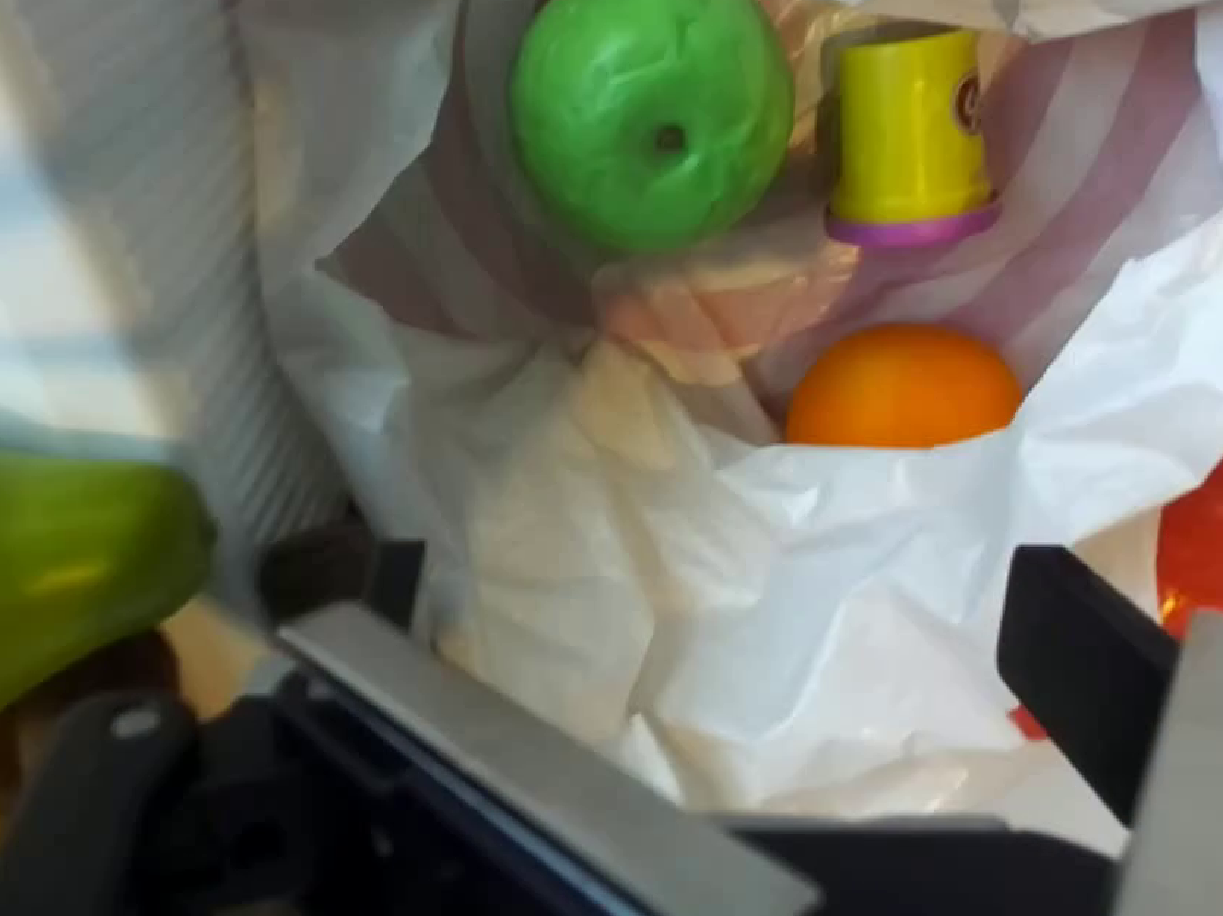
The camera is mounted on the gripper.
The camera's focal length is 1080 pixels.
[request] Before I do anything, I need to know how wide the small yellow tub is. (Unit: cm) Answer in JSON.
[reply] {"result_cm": 3.9}
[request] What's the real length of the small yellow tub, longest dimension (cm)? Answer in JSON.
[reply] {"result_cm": 5.9}
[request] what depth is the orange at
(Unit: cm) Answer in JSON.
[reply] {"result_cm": 35.6}
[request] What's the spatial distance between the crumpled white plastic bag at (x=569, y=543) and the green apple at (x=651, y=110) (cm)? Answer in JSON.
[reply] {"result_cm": 11.8}
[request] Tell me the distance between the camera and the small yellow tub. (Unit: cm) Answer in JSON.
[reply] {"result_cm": 31.0}
